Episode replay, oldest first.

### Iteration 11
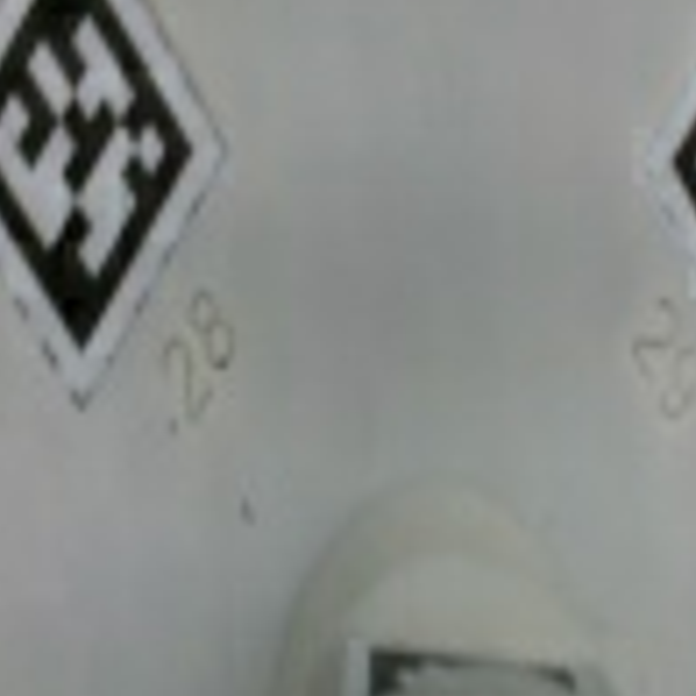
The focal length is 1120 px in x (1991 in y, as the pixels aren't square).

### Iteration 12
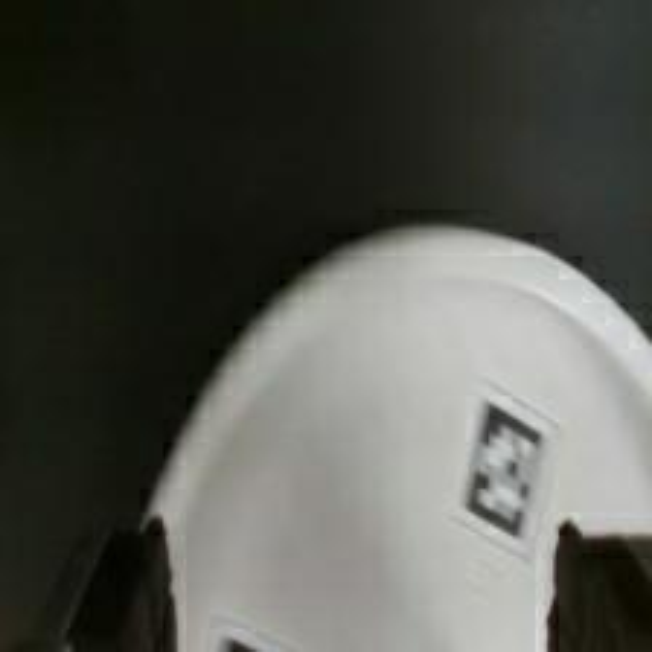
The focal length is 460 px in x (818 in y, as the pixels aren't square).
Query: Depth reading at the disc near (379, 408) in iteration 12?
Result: 0.138 m
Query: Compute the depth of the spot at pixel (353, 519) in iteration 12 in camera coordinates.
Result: 0.141 m
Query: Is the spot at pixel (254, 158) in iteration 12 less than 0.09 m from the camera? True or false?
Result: false
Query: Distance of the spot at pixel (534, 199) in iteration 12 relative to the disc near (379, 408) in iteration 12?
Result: 0.059 m
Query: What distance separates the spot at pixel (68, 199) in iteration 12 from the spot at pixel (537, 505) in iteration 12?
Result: 0.147 m
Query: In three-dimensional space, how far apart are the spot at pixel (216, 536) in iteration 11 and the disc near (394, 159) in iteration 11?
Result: 0.035 m
